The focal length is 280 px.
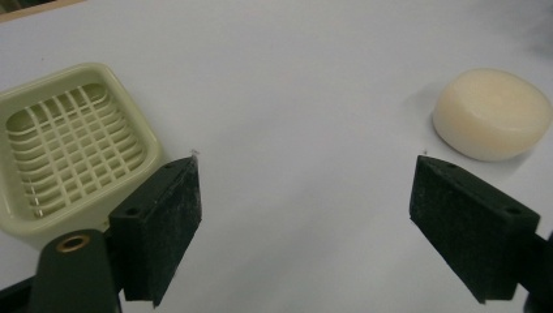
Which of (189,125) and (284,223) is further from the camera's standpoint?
(189,125)

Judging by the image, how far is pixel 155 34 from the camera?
0.283 meters

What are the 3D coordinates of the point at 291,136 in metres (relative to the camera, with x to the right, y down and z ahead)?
(0.011, -0.015, 0.210)

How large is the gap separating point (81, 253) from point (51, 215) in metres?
0.112

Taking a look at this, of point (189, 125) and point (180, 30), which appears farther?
point (180, 30)

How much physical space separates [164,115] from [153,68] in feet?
0.203

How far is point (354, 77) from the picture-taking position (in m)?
0.248

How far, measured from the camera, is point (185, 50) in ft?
0.881

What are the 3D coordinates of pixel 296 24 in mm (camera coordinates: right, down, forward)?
(21, -139, 295)

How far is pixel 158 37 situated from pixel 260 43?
0.103m

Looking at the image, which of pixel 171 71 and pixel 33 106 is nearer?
pixel 33 106

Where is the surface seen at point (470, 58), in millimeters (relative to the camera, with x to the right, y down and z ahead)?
(184, -94, 267)

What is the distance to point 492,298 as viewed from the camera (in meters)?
0.068

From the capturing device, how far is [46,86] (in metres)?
0.197

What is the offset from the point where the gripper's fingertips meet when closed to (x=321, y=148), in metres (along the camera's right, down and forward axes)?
(0.023, -0.014, 0.091)

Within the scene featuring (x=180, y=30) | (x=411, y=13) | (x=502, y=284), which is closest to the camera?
(x=502, y=284)

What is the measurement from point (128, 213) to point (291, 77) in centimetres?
20.4

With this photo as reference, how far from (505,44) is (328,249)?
0.285m

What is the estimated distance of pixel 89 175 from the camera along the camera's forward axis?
0.171 m

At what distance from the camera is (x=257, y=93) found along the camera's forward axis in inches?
9.28

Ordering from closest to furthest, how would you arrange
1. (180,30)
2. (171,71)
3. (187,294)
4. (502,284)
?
(502,284) < (187,294) < (171,71) < (180,30)

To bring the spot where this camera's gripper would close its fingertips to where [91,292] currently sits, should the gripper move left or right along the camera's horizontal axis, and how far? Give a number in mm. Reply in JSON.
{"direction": "left", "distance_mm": 41}

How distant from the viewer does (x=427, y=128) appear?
0.215m

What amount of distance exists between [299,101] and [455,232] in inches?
6.70

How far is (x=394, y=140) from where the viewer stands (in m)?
0.209

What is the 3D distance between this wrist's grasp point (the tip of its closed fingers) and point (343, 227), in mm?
74

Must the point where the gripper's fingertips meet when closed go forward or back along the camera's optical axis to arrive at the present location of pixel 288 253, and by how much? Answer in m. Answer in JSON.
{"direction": "forward", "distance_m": 0.048}
